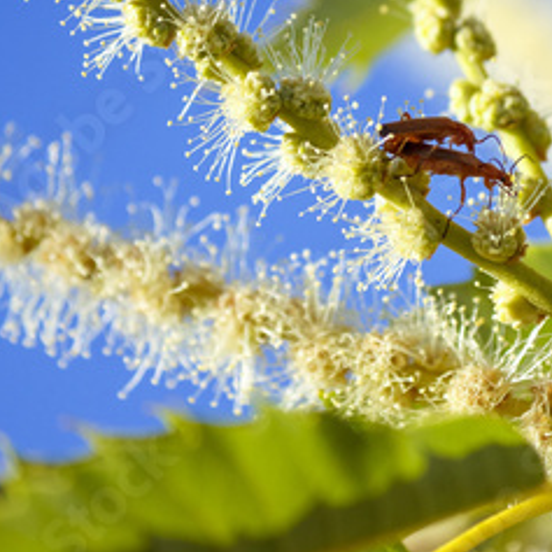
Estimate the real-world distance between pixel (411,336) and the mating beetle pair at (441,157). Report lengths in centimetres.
approximately 1.6 cm
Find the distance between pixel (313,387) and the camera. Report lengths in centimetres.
approximately 15.1 cm
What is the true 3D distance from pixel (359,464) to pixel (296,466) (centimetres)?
approximately 0.4 cm
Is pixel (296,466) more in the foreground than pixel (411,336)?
yep
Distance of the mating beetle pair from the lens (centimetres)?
approximately 14.6 cm
